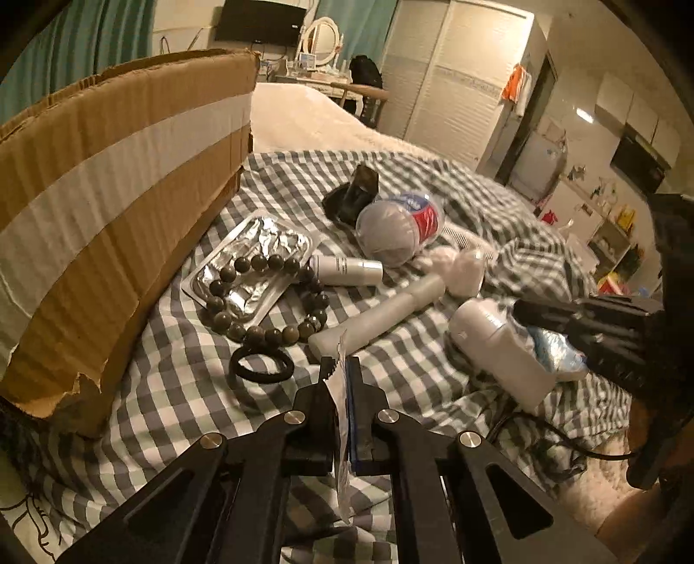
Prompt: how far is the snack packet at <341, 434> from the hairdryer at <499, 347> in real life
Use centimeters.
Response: 14

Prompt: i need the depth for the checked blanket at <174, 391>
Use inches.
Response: 5

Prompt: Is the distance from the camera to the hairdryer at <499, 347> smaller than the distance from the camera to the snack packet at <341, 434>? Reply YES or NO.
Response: NO

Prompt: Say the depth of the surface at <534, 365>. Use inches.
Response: 6

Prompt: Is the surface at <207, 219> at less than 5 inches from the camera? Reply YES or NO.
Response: NO

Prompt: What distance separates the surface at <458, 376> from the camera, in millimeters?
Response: 179

